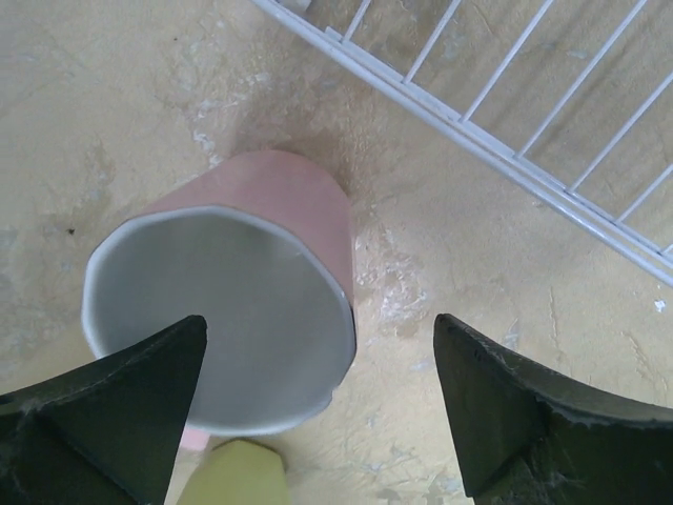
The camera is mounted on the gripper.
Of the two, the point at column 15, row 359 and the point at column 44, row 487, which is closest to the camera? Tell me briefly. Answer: The point at column 44, row 487 is closest.
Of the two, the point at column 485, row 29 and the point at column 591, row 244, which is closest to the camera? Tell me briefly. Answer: The point at column 485, row 29 is closest.
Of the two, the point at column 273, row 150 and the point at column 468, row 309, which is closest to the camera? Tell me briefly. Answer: The point at column 273, row 150 is closest.
